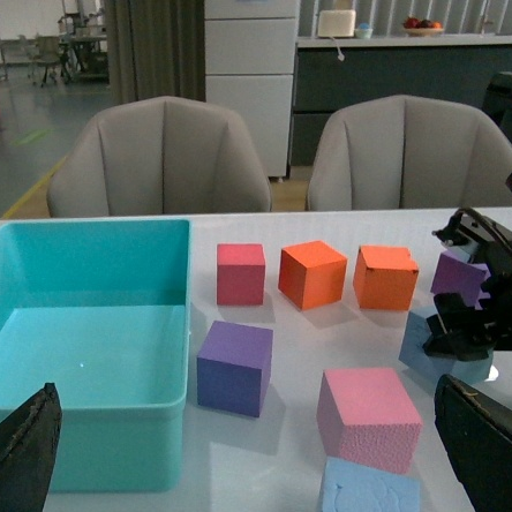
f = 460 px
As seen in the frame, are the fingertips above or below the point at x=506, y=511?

Above.

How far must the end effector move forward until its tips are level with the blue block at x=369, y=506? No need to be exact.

Roughly 0.09 m.

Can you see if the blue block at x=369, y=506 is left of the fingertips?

No.

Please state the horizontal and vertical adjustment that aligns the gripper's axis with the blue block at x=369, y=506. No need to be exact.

Right 0.10 m and down 0.18 m.

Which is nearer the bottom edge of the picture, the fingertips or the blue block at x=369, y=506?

The blue block at x=369, y=506.

